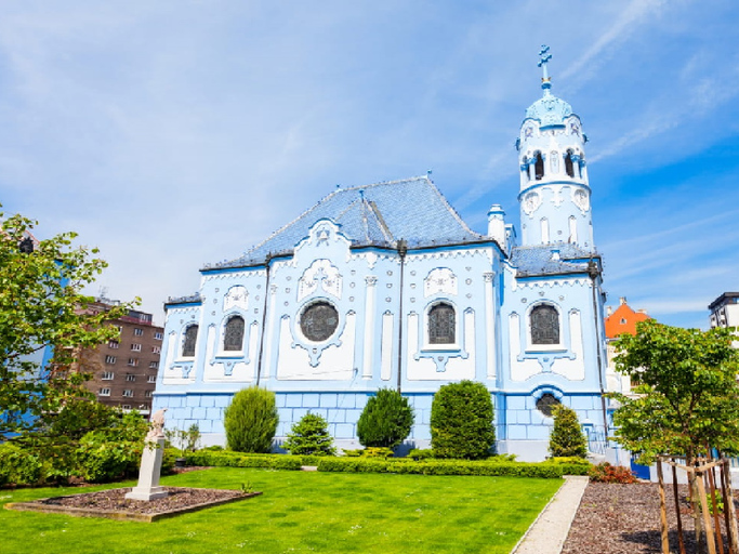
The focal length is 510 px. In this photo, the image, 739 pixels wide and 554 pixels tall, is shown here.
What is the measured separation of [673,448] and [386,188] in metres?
26.4

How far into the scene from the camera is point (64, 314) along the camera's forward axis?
24.7ft

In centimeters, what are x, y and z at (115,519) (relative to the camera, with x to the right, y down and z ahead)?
(-548, 524, 1117)

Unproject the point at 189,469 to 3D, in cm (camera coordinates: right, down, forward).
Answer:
(-731, 784, 2101)

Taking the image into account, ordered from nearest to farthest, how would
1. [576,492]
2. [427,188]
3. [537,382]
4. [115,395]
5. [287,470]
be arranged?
[576,492], [287,470], [537,382], [427,188], [115,395]

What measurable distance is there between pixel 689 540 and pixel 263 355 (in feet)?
71.2

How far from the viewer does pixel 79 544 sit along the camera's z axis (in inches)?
359

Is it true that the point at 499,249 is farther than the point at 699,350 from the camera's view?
Yes

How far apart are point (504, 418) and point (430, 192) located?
14.1m

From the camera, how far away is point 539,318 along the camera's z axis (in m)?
25.6

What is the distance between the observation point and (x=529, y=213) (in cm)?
3549

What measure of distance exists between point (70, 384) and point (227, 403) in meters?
21.0

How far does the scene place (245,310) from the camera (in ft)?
96.9

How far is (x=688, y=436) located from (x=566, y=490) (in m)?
8.27

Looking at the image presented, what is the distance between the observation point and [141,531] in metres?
10.1

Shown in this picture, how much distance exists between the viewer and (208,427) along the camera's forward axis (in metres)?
27.8

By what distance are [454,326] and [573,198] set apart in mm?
15452

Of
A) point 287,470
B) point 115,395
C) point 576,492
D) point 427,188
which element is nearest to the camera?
point 576,492

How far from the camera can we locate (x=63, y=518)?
36.4 ft

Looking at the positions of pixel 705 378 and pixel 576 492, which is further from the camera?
pixel 576 492

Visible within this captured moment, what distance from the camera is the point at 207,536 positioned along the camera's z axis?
9.84 meters

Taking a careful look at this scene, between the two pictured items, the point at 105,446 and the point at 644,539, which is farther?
the point at 644,539

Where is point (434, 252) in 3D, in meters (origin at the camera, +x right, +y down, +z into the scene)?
(3.44, -1.29, 26.63)
